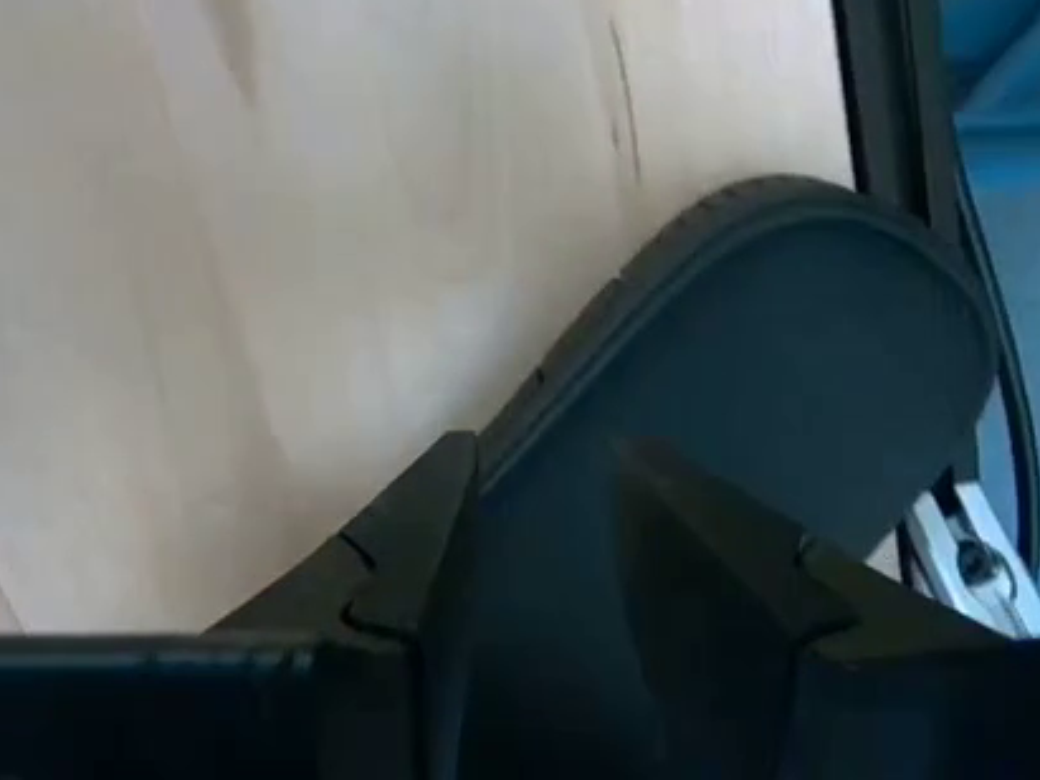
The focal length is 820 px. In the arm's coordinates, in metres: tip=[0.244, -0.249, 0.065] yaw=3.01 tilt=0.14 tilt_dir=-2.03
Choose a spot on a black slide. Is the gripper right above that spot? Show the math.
Black slide: pixel (783, 350)
Spot straight below the gripper: (515, 341)
Offset right in the image ≈ 0.053 m
Offset up in the image ≈ 0.003 m
Image right, in the arm's axes = (cos(yaw), sin(yaw)) = (cos(3.01), sin(3.01)) = (-0.991, 0.131)
Image up, in the arm's axes = (-sin(yaw), cos(yaw)) = (-0.131, -0.991)
Move = offset right × image right + offset up × image up = 0.053 × (-0.991, 0.131) + 0.003 × (-0.131, -0.991) = (-0.053, 0.004) m
Goal = tip + move = (0.244, -0.249) + (-0.053, 0.004) = (0.191, -0.245) m
Length of the move = √((-0.053)² + 0.004²) = 0.053 m
Lined up (within 0.02 m)? 0.053 ≥ 0.02, so no
